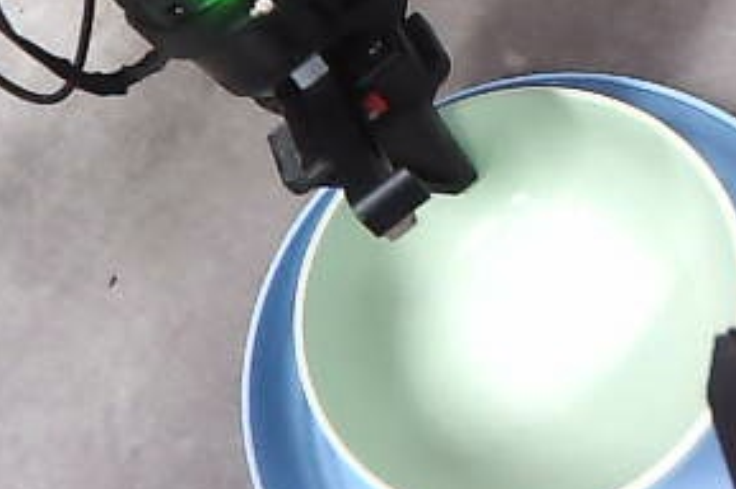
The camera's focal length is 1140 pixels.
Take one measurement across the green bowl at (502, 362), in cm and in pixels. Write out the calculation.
True size ≈ 13.4 cm
Edges: (352, 463), (706, 164)
Size in pixels = sqrt((706 - 352)^2 + (463 - 164)^2) = 463 px
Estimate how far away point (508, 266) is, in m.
0.39
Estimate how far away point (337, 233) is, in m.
0.37
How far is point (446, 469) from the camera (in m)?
0.35
